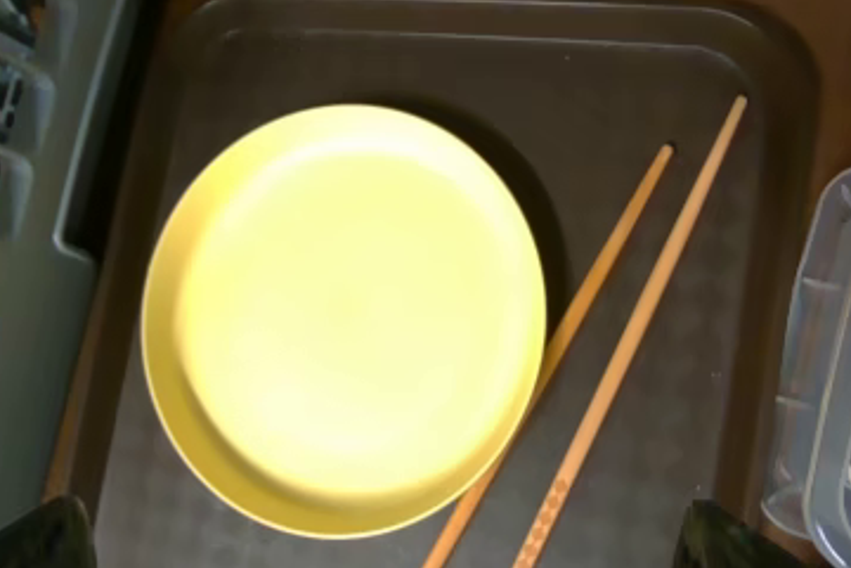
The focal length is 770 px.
Q: Does the yellow plate at [341, 332] measure wider than 8 cm across? (Y/N)
A: Y
Q: Range to the dark serving tray at [566, 84]?
A: In this image, the depth of the dark serving tray at [566, 84] is roughly 32.8 cm.
